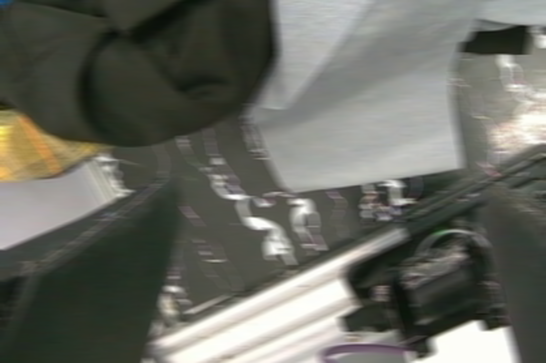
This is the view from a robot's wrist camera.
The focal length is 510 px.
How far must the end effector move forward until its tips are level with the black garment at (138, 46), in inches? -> approx. 5.1 inches
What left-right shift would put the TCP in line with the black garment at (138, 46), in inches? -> 4.2 inches to the left
